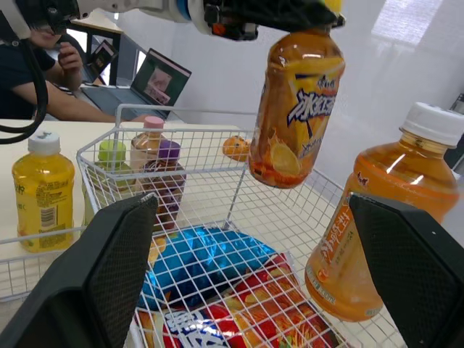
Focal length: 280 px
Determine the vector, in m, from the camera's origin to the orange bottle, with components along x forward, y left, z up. (0.191, -0.049, 0.076)
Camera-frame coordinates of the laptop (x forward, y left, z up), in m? (1.231, 0.326, 0.400)
